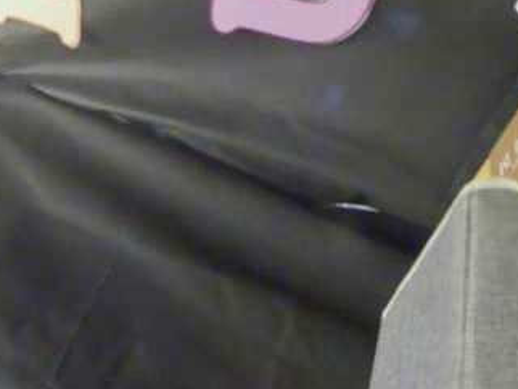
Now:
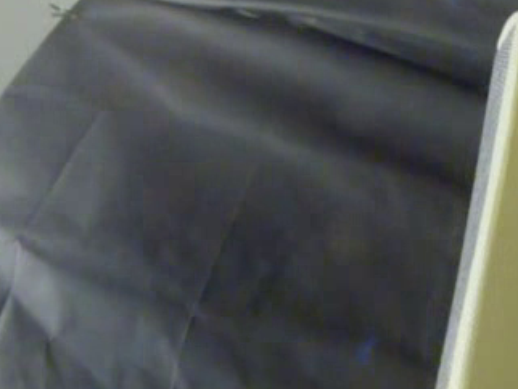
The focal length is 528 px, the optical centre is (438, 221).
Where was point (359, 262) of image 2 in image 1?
[193, 356]
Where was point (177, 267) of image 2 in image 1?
[36, 346]
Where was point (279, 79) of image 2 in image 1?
[137, 182]
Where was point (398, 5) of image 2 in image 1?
[248, 121]
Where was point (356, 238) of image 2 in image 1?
[191, 334]
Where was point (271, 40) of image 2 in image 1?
[135, 145]
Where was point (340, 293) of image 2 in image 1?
[174, 382]
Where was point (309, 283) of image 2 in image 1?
[148, 371]
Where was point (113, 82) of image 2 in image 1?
out of view
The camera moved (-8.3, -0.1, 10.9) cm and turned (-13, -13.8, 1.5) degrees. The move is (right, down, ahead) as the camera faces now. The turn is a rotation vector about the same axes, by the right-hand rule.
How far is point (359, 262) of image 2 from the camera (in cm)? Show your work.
Match in image 1: (193, 356)
Lens distortion: too large to triangulate
Depth by eye ≈ 85.4 cm
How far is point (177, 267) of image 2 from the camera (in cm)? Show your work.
Match in image 1: (36, 346)
Lens distortion: too large to triangulate
Depth by eye ≈ 81.0 cm
